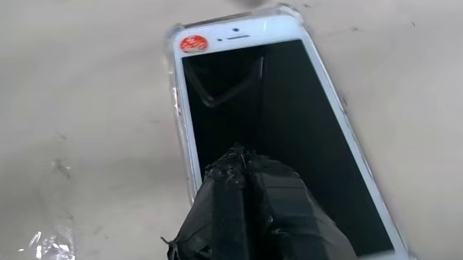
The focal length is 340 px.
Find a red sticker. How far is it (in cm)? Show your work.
Pixel: (193, 43)
Endpoints: (181, 43), (207, 43)
Apparent span = 207 − 181 = 26 px
Physical span ≈ 1.2 cm
Distance from the camera = focal length × physical span / apparent span = 340 × 1.2 / 26 = 15.7 cm
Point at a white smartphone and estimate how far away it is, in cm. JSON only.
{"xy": [224, 60], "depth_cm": 14.5}
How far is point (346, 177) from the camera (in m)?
0.120
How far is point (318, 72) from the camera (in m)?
0.141
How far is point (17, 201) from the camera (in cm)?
12.4
